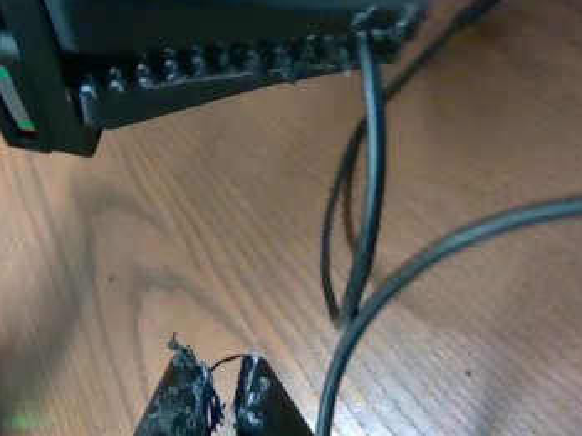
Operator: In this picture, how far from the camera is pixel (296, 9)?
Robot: About 113 mm.
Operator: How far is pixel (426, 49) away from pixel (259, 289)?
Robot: They're about 153 mm apart.
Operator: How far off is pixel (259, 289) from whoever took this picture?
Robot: It's roughly 289 mm from the lens.
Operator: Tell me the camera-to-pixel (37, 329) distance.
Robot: Close to 365 mm.
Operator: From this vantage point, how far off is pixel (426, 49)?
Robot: That's 295 mm.
